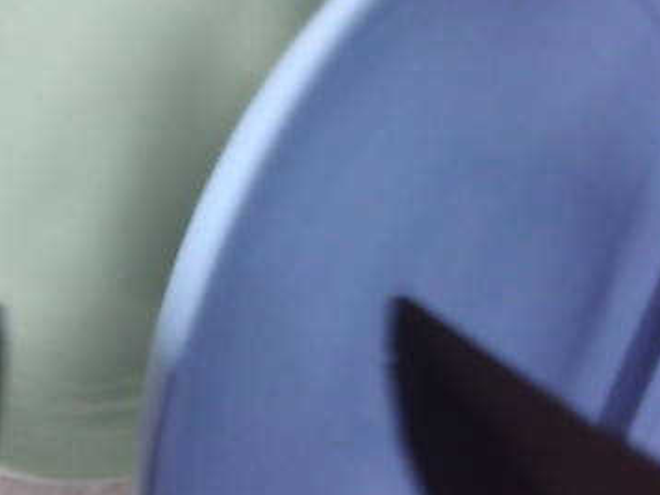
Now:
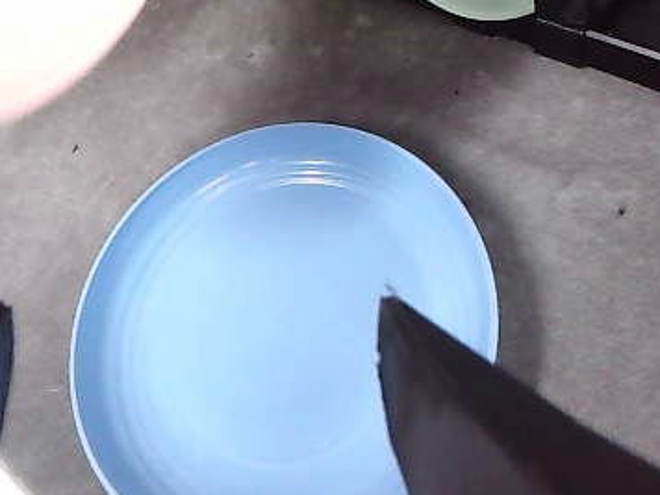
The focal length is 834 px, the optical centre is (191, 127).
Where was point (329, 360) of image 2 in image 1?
out of view
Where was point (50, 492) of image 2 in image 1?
out of view
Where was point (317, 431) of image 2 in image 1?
out of view
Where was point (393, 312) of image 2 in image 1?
on the gripper
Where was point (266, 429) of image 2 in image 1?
out of view
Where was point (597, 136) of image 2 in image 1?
out of view
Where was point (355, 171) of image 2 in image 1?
out of view
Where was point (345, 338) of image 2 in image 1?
out of view
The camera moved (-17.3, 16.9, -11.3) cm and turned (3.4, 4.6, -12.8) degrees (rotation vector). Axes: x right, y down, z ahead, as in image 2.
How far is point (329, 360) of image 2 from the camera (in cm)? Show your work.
Same point in image 1: out of view, so can't triangulate
Estimated depth: about 36.6 cm
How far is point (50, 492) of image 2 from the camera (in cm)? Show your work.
Same point in image 1: out of view, so can't triangulate
Estimated depth: about 39.9 cm
